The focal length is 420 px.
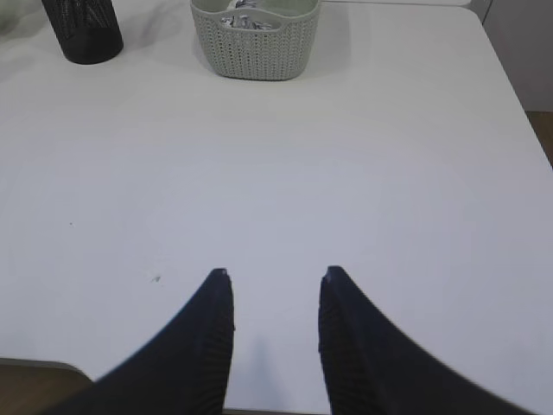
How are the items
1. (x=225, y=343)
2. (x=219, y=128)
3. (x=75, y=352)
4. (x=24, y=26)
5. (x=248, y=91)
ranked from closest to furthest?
(x=225, y=343) → (x=75, y=352) → (x=219, y=128) → (x=248, y=91) → (x=24, y=26)

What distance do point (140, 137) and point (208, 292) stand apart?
409 millimetres

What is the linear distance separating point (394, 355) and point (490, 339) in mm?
311

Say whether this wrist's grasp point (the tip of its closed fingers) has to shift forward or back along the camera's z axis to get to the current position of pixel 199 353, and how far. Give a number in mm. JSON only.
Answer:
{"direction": "back", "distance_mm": 45}

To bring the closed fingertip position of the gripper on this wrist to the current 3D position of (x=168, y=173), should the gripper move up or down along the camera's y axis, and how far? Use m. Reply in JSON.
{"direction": "up", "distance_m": 0.044}

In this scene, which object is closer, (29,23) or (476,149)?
(476,149)

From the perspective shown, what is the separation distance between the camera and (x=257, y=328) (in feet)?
1.11

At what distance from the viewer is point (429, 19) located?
638mm

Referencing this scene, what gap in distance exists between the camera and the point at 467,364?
323mm

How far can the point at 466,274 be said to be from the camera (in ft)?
1.22

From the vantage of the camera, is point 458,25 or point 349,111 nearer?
point 349,111

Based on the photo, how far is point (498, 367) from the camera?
32.1 centimetres

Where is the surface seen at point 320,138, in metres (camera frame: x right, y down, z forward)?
(0.047, -0.059, 0.477)

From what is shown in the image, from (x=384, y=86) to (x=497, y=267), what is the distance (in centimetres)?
26.3

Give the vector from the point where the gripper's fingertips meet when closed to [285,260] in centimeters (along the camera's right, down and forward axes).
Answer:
(0.8, 3.7, 25.6)

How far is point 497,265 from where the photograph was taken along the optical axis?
376mm

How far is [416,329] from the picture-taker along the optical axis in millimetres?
339

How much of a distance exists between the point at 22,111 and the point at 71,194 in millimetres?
154

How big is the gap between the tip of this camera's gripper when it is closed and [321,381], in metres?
0.23

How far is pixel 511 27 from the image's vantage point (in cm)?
127.5

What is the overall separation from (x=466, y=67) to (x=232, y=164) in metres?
0.34

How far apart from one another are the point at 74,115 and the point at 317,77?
298 millimetres

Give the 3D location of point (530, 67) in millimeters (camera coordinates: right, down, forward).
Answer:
(821, -402, 1388)

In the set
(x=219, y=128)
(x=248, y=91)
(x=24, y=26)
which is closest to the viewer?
(x=219, y=128)

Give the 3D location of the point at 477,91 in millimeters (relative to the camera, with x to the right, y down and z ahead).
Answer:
(249, -124, 533)

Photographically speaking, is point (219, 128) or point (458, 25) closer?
point (219, 128)

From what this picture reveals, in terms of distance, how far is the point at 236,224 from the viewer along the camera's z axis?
15.82 inches
